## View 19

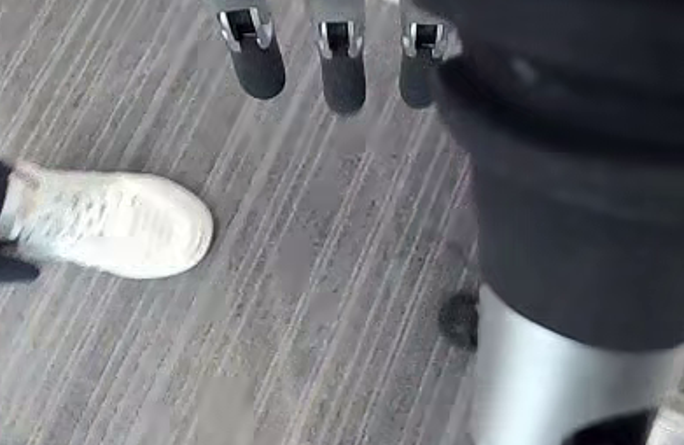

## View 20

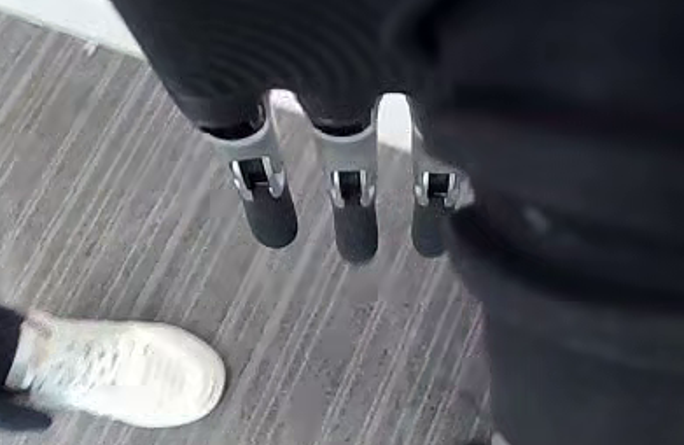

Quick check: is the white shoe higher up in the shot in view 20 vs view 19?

no

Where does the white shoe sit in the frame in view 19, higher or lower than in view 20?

higher

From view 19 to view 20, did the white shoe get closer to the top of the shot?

no

